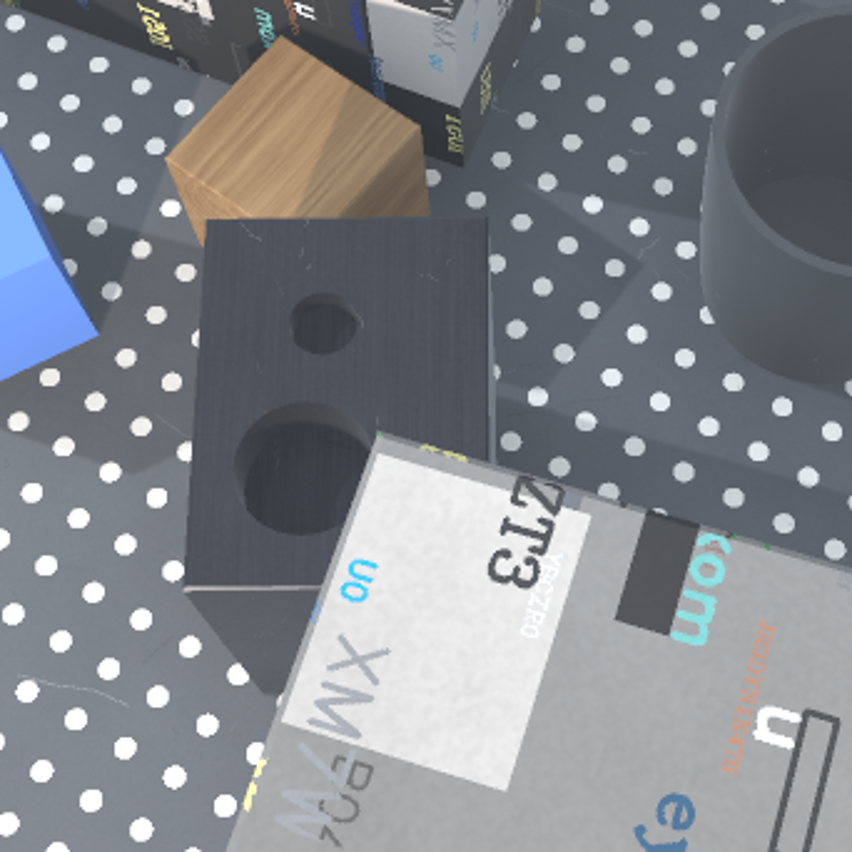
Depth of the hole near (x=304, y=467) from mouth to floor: 0.011 m
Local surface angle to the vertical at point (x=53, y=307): 0 degrees
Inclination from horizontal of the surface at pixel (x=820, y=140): 84 degrees
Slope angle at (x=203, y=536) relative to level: 1 degree
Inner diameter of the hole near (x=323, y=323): 0.011 m
